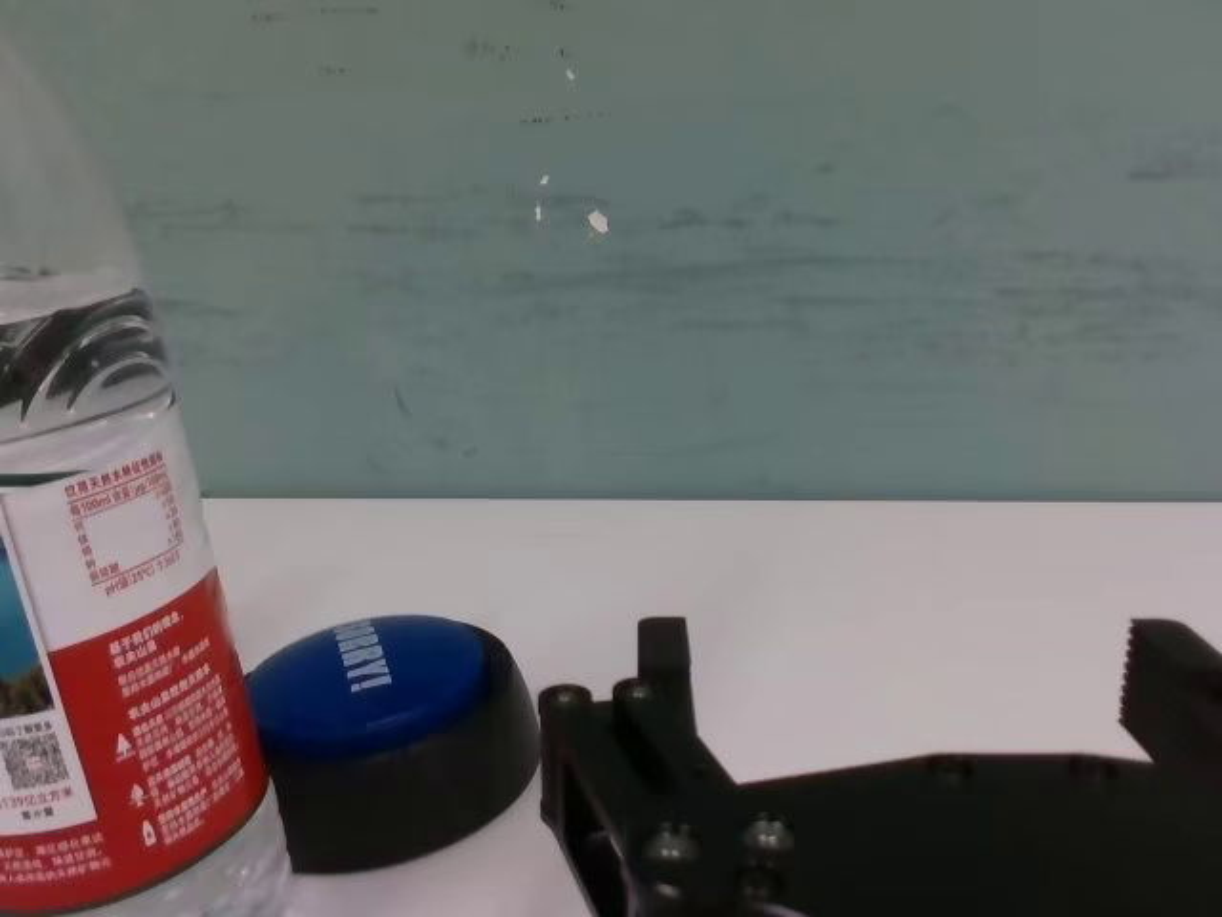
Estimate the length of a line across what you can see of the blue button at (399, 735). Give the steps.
Actual size ≈ 6.9 cm
Edges: (370, 619), (429, 854)
Apparent size = √((429 − 370)² + (854 − 619)²) = 242 px
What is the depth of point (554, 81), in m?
0.468
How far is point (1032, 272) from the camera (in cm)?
44.4
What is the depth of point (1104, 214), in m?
0.431
